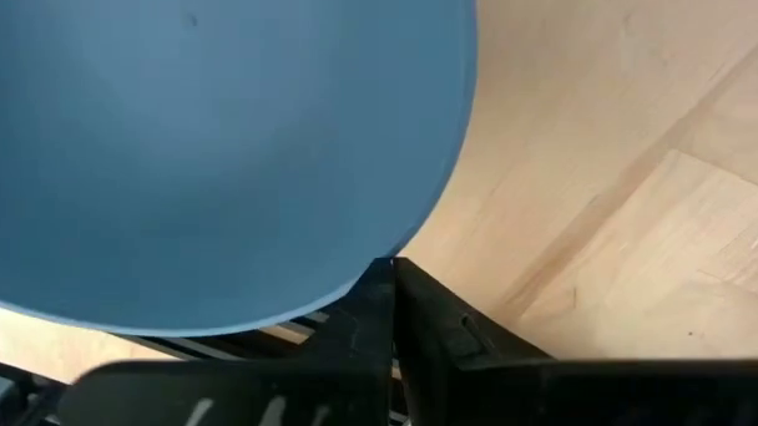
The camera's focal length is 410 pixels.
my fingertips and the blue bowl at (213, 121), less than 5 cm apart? no
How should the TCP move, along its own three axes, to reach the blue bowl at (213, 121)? left 6.2 cm, then up 3.5 cm, then forward 4.6 cm
